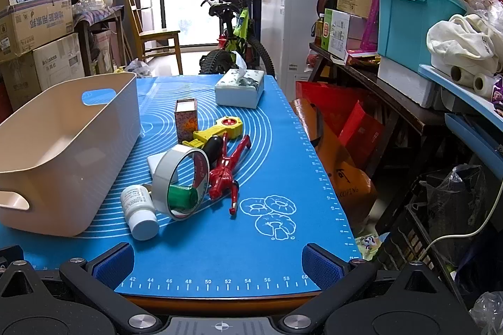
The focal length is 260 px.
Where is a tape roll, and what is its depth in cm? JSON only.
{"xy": [174, 156], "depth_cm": 26.9}
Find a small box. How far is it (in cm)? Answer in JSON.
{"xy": [184, 108], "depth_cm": 43.4}
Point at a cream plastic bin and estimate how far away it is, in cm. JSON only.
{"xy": [48, 167], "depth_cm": 21.3}
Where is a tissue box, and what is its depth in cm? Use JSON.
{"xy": [233, 91], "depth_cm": 53.8}
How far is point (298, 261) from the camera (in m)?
0.268
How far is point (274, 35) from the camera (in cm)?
154.7
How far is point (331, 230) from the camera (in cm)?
29.9
